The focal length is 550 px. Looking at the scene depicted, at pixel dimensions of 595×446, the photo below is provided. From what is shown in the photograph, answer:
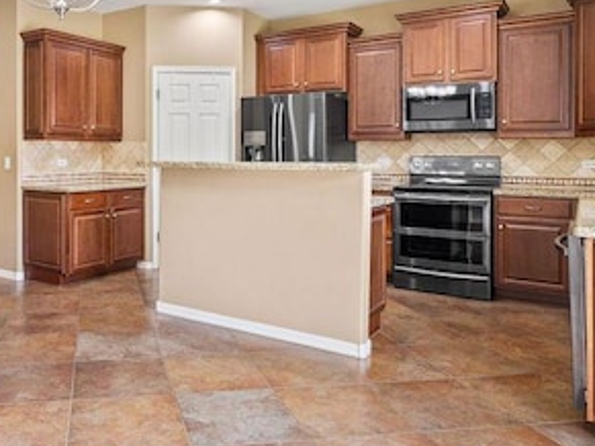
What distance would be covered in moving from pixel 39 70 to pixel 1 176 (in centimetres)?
112

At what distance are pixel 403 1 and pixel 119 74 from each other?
9.81ft

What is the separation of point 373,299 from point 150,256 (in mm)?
2716

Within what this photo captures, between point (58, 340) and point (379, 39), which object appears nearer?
point (58, 340)

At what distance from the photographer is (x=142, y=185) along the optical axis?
5537 mm

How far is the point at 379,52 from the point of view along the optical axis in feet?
18.0

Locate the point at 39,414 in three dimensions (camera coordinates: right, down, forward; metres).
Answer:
(-1.19, 0.89, 2.45)

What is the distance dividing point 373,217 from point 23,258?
3249mm

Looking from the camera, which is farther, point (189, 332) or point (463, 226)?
point (463, 226)

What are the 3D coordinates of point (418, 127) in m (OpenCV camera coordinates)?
(1.06, -0.91, 5.43)

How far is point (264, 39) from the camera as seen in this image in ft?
19.1

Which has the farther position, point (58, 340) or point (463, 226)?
point (463, 226)

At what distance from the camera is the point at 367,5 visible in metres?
5.76

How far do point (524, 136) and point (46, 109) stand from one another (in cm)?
422

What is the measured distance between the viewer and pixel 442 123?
17.5ft

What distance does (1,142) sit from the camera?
4.77 meters

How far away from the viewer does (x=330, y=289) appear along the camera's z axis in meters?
3.56

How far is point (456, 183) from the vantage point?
5.49m

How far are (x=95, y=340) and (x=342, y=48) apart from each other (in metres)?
3.73

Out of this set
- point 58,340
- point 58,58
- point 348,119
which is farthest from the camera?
point 348,119

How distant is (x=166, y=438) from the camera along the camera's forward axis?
2.37 m

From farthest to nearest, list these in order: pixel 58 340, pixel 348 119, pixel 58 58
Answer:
pixel 348 119 → pixel 58 58 → pixel 58 340

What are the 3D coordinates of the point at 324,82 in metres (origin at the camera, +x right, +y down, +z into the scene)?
(0.24, -1.44, 5.65)
